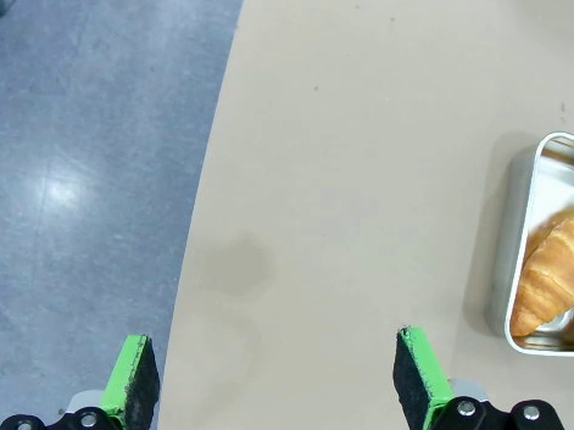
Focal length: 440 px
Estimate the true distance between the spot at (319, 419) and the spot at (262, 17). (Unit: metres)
0.35 metres

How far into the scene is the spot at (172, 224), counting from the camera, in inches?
47 inches

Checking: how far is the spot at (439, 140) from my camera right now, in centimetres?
36 centimetres

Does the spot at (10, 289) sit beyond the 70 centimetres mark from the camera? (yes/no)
Yes

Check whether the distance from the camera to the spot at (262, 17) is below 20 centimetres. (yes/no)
No

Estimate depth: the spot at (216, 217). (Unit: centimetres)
35 centimetres

